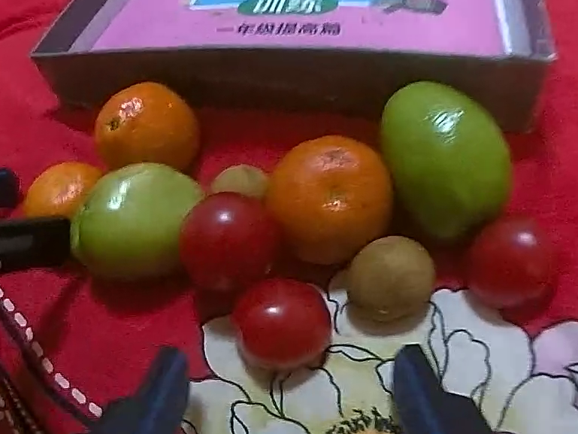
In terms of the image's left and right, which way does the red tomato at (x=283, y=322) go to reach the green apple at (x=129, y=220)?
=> Left
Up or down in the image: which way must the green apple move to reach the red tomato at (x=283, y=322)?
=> Down
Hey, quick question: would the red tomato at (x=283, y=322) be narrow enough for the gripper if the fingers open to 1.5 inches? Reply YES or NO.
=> YES
